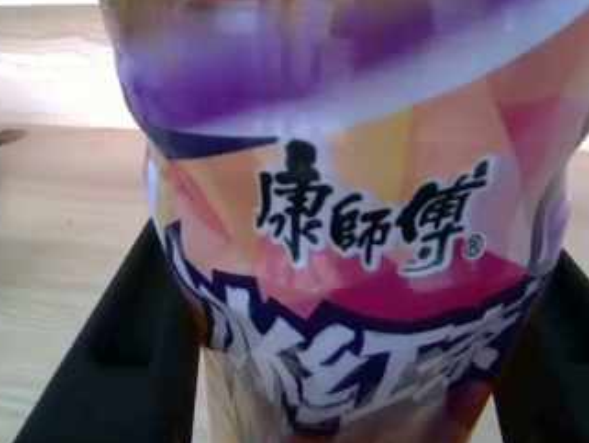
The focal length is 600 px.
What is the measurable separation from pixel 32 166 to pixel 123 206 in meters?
0.157

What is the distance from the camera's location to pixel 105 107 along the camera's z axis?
69.0cm

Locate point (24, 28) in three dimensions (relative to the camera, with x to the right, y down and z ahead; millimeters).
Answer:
(-302, -216, 668)

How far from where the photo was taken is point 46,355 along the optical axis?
0.374 meters

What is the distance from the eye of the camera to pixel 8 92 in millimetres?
720

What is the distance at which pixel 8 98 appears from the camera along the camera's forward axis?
0.724m

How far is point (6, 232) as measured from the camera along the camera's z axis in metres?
0.507

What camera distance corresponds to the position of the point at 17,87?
712 millimetres

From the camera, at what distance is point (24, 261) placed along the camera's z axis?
1.528ft

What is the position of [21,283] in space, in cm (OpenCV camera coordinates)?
(-19.9, 4.5, 43.9)

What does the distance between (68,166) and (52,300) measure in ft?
0.756

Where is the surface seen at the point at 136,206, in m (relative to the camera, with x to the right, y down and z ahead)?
(-0.138, -0.013, 0.530)

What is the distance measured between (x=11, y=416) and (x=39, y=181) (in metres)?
0.309

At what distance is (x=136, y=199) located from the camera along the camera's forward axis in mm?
540

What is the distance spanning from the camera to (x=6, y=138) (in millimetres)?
695
